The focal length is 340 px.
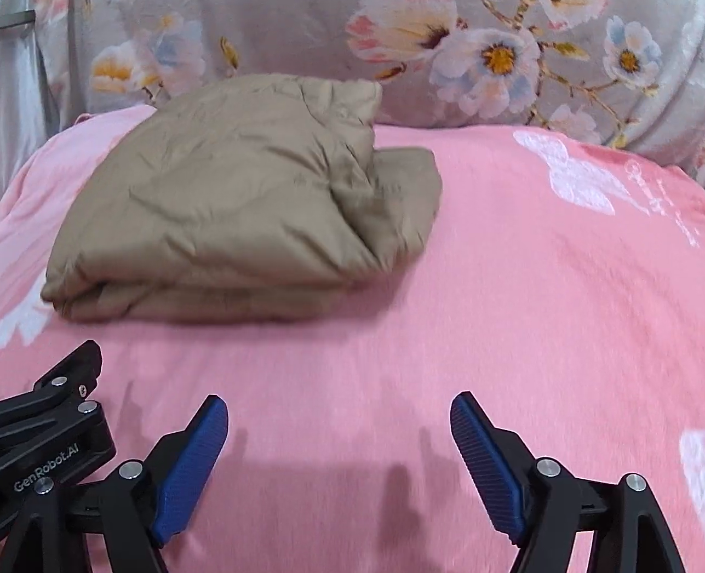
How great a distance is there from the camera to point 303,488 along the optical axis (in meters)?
0.127

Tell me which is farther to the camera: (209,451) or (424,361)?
(424,361)

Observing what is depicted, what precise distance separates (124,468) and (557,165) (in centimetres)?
62.5

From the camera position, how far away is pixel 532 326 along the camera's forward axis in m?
0.203

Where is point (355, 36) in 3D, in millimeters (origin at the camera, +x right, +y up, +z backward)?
(10, 411, -444)

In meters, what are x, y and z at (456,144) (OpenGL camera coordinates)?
(0.151, 0.206, -0.444)

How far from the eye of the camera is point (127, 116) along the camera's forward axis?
1.687ft

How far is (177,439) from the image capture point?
3.17 inches

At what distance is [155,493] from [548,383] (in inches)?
7.67

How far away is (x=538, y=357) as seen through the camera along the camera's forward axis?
0.182 m

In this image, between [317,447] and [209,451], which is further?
[317,447]

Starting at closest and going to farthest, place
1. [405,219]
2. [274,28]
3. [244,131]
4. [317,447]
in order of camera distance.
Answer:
[317,447]
[405,219]
[244,131]
[274,28]

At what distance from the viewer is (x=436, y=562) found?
0.327 feet

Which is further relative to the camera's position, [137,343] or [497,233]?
[497,233]

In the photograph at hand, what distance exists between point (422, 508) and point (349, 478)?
35 mm

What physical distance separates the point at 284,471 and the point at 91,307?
17.7cm

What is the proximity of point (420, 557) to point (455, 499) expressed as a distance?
0.030 m

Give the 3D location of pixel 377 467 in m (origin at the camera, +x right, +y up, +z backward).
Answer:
(0.012, -0.080, -0.136)

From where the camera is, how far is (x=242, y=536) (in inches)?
4.24

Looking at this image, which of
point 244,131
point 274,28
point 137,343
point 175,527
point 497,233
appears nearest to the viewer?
point 175,527

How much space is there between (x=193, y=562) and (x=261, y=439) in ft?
0.232

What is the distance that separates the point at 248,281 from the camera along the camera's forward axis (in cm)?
17.2

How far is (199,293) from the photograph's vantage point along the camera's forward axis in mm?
185
